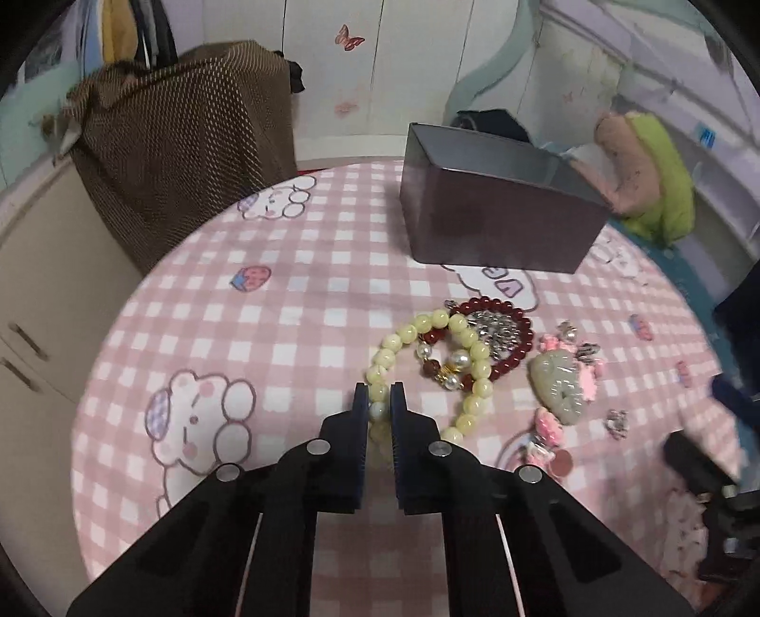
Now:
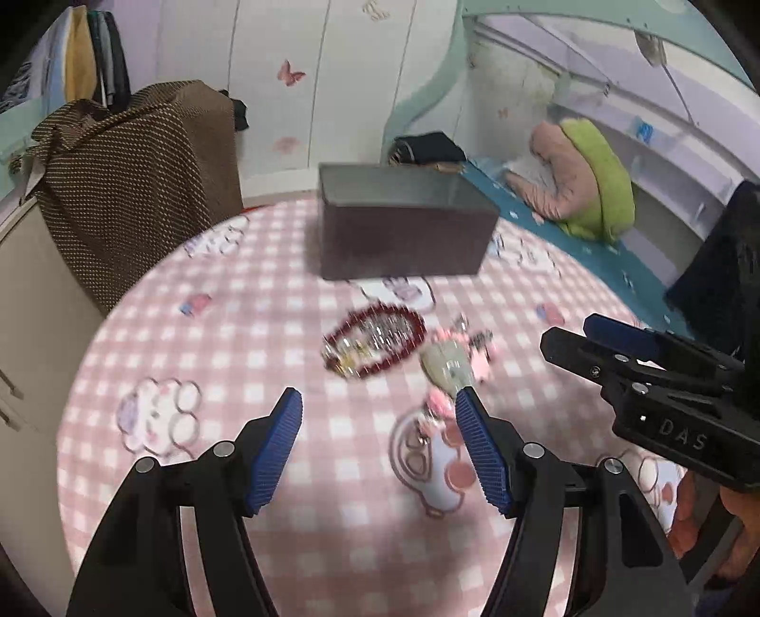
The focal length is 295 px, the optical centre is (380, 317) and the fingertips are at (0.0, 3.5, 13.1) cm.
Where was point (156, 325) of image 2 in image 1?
[200, 301]
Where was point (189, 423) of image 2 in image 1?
[240, 436]
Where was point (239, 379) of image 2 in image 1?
[309, 383]
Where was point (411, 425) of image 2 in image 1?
[517, 454]
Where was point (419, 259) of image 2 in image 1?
[521, 247]
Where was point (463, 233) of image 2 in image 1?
[571, 223]
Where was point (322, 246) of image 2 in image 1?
[417, 216]
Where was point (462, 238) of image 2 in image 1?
[569, 229]
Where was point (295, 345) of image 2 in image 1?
[381, 342]
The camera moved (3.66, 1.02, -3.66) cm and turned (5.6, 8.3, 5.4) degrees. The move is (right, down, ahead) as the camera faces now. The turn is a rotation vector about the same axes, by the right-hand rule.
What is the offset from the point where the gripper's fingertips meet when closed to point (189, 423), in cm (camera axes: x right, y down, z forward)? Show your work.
Same point in image 1: (240, 436)
Lens distortion: noticeable, but triangulation still works here
Without the rotation = (240, 436) rotated by (-5.6, -8.3, -5.4) degrees = (190, 500)
Shift in y = 500 - 423 = 77 px
Pixels from centre = 500 - 317 = 183 px
Depth = (focal length × move down - pixels from centre × move ahead) / shift = (295 × 1.02 - 183 × (-3.66)) / 77 = (300.9 - (-669.78)) / 77 = 970.68 / 77 = 12.6 cm
Right of the camera ≈ -10.3 cm
Down from the camera ≈ 5.7 cm
Offset = (right, down, depth) - fingertips = (-10.3, 5.7, 12.6) - (0.0, 3.5, 13.1) = (-10.3, 2.2, -0.5) cm
Between the fingers? no
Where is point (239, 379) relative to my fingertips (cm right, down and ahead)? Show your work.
Same point in image 1: (309, 383)
Lens distortion: too large to triangulate
Estimated depth ≈ 16.1 cm
Right of the camera ≈ -8.6 cm
Down from the camera ≈ 3.8 cm
Offset = (right, down, depth) - fingertips = (-8.6, 3.8, 16.1) - (0.0, 3.5, 13.1) = (-8.6, 0.3, 3.0) cm
Between the fingers? no
